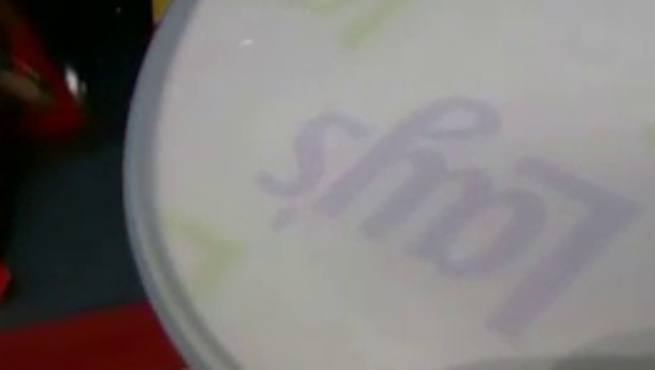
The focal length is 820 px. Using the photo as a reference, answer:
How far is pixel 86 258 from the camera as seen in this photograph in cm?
44.4

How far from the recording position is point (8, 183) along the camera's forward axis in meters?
0.523

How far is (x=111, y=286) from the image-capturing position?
1.383ft

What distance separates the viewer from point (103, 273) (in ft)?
1.412

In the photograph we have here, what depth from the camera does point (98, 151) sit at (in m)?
0.529

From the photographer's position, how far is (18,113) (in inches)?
22.18

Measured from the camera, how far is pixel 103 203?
48.2cm
